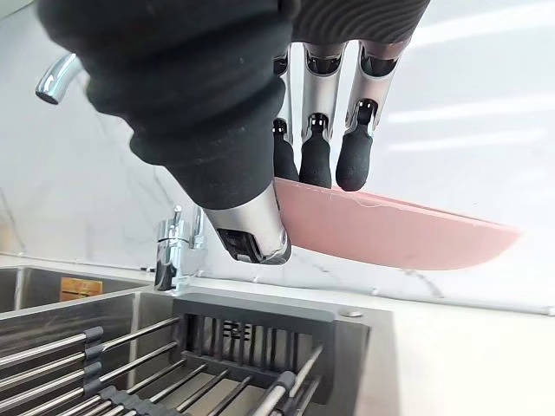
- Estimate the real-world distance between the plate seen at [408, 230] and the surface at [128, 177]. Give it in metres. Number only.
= 0.628
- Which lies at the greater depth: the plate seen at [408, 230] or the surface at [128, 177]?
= surface at [128, 177]
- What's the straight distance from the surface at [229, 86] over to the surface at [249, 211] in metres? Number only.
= 0.034
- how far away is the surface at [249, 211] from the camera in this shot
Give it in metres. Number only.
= 0.070
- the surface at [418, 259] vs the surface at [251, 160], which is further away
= surface at [418, 259]
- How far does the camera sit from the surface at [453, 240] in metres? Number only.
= 0.092
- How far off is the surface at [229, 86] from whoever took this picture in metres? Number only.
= 0.043
